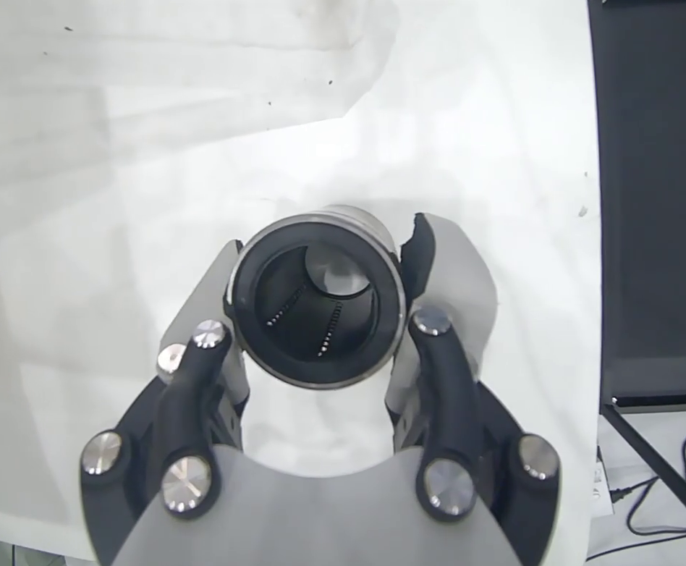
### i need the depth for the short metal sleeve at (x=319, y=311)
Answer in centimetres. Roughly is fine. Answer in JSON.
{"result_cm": 12}

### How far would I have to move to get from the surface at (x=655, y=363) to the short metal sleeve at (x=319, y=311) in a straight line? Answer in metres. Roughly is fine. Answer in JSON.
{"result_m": 0.89}

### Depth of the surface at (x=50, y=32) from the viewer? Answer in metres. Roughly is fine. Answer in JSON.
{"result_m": 0.15}

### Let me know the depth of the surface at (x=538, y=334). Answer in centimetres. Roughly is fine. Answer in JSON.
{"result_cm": 16}

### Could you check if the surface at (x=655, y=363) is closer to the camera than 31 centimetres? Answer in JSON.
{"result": false}

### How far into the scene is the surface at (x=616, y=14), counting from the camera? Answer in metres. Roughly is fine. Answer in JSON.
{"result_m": 0.57}

